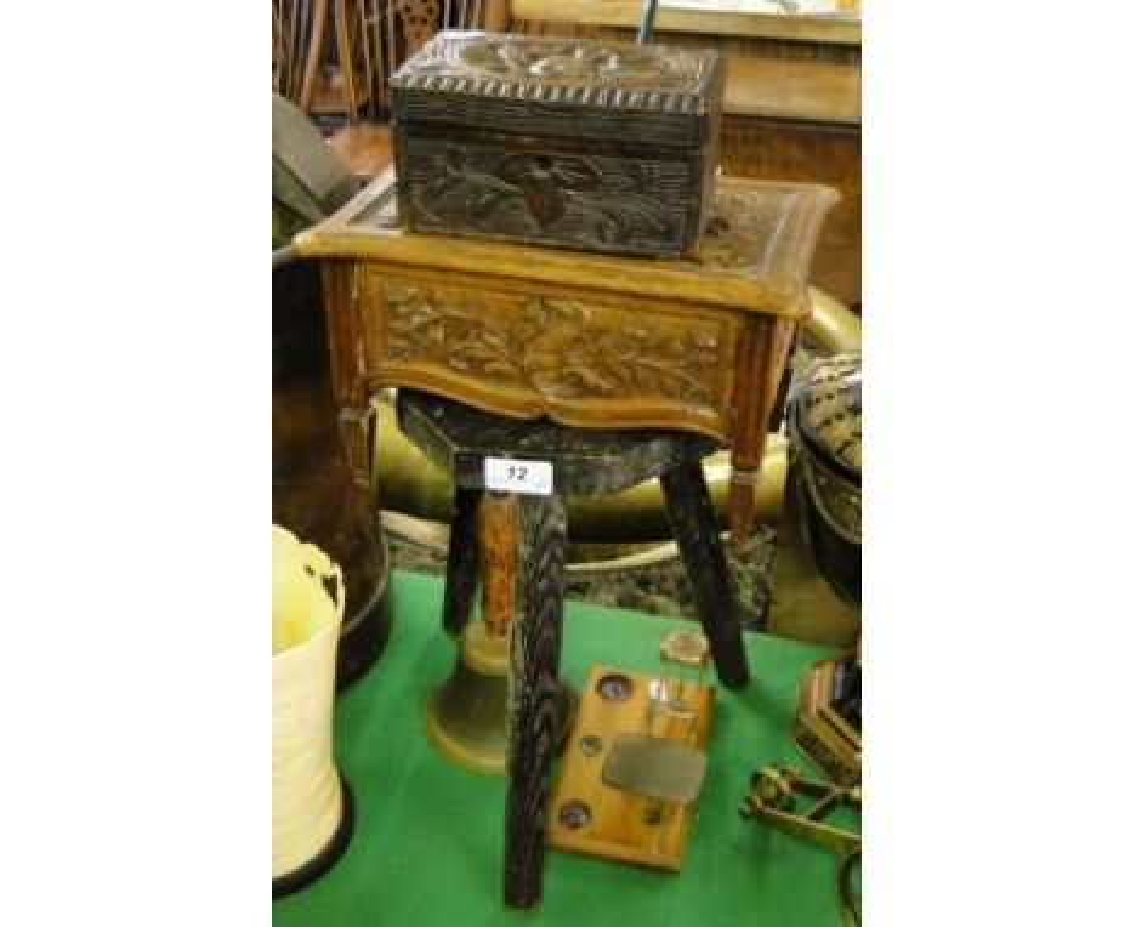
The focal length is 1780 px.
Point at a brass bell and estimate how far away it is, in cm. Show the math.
Position in the image: (486, 658)
Opposite edges: (474, 770), (503, 496)
Size in the image = √((503 − 474)² + (770 − 496)²) = 276 px
True size ≈ 21.0 cm
Depth = focal length × true size / size in the image = 1780 × 21.0 / 276 = 135.4 cm
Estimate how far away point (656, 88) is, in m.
0.998
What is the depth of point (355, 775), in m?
1.353
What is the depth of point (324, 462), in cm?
133.4
